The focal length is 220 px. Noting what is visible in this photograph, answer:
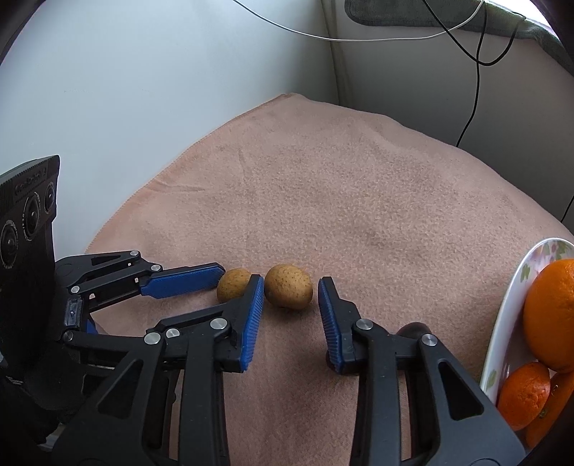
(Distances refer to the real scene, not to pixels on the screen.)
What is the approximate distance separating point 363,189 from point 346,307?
0.106 meters

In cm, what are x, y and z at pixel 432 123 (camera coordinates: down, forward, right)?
(-16.9, 27.7, 23.7)

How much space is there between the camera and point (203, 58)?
0.199 metres

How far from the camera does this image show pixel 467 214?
12.9 centimetres

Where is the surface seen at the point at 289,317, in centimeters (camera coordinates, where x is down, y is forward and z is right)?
(5.4, 12.5, 0.1)

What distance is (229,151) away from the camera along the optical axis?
0.800ft

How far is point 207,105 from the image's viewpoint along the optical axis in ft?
0.801

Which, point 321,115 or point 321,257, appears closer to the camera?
point 321,257

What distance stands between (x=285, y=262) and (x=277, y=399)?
0.088m

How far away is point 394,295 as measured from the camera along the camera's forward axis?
0.381ft

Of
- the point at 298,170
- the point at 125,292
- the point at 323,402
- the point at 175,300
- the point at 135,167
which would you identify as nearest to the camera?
the point at 323,402

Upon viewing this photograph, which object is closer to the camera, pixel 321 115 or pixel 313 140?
pixel 313 140

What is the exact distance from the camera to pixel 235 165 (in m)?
0.225

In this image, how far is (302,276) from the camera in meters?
0.122

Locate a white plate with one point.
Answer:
[509,305]

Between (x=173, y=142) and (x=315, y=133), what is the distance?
0.580 feet

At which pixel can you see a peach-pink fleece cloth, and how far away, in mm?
(358,200), 162 mm

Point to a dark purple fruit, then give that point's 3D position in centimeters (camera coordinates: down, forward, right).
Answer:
[412,328], at (5.0, 8.8, 6.1)

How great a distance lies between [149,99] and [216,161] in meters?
0.117

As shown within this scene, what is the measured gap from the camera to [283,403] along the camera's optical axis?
0.092 m
